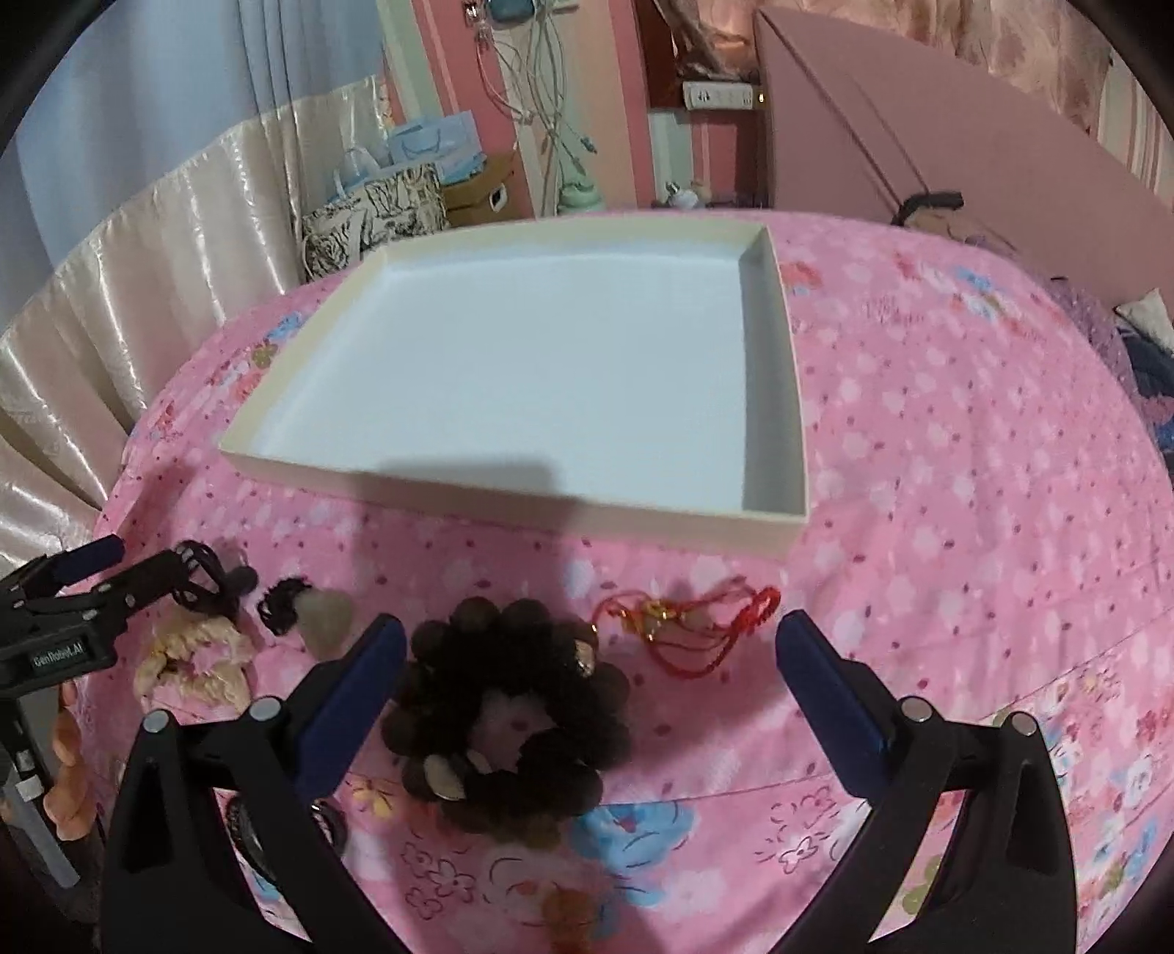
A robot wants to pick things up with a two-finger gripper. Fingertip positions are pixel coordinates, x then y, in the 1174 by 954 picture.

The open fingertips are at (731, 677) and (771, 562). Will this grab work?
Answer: No

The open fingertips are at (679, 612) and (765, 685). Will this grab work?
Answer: Yes

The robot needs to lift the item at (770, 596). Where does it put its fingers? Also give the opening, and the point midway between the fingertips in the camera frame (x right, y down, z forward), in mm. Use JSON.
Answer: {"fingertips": [[712, 602], [767, 658]], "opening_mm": 30, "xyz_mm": [55, 54, 151]}

